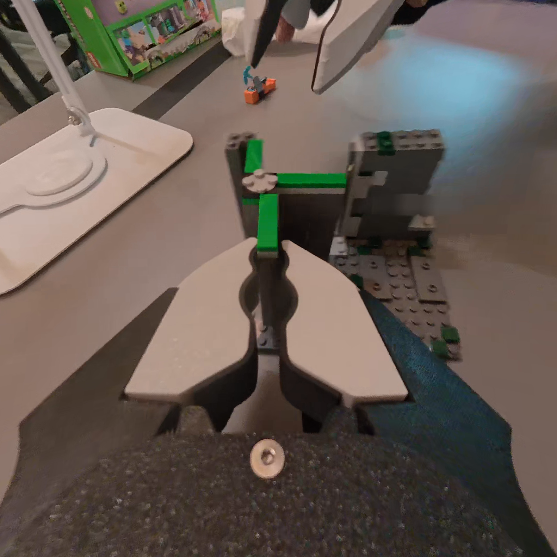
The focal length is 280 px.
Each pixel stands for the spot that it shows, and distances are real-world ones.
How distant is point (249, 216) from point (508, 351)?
6.24 inches

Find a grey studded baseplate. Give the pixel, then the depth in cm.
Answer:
(410, 290), 18.3 cm

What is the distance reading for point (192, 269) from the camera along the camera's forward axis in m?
0.204

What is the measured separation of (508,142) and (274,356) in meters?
0.277

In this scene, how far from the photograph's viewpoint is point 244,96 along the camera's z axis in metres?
0.316

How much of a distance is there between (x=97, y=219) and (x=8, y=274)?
2.86 inches

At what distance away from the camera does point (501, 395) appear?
0.151m

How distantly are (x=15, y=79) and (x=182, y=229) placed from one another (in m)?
2.855

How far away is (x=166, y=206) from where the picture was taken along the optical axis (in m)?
0.240

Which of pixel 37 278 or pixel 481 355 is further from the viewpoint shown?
pixel 37 278

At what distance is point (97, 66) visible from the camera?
0.389m

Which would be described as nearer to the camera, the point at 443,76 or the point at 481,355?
the point at 481,355

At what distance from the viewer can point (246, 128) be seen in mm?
294

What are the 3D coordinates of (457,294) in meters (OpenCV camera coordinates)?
(0.110, 0.009, 0.180)

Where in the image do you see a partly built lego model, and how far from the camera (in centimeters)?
(391,180), 15.9 centimeters

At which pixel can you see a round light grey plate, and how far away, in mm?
(259, 180), 130 mm

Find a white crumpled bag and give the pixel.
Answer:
(237, 30)

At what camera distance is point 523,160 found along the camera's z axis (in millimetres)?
237

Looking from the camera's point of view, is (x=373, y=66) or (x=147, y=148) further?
(x=373, y=66)

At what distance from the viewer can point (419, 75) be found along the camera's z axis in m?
0.322

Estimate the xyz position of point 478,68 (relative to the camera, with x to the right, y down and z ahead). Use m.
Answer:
(0.231, -0.244, 0.321)
